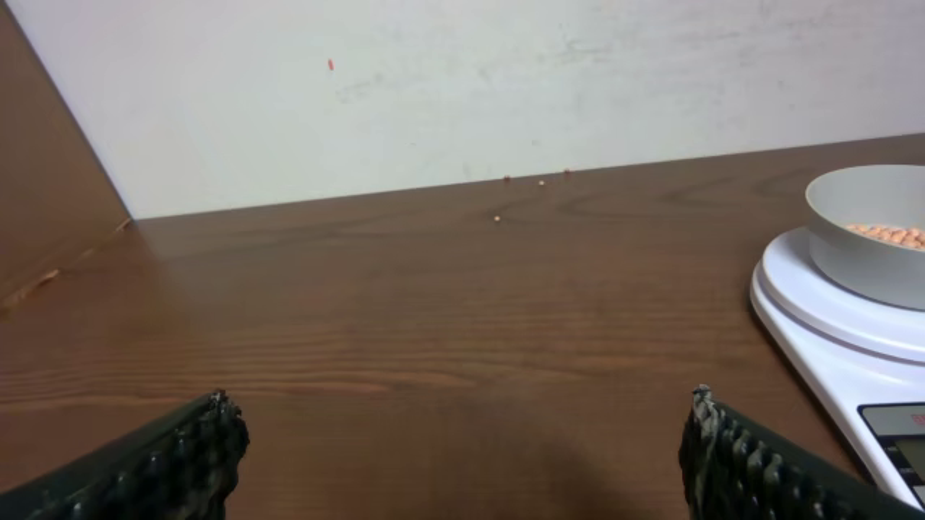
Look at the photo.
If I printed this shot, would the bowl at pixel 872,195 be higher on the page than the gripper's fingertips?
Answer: yes
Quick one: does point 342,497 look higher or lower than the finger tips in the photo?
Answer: lower
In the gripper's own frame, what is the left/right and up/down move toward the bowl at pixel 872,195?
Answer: 28.5 cm right, 3.0 cm down
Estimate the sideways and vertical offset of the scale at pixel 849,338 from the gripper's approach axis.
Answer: 21.7 cm right, 8.3 cm down
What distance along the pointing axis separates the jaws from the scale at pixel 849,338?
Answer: 14.6 cm
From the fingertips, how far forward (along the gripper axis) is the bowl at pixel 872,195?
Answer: 24.2 cm
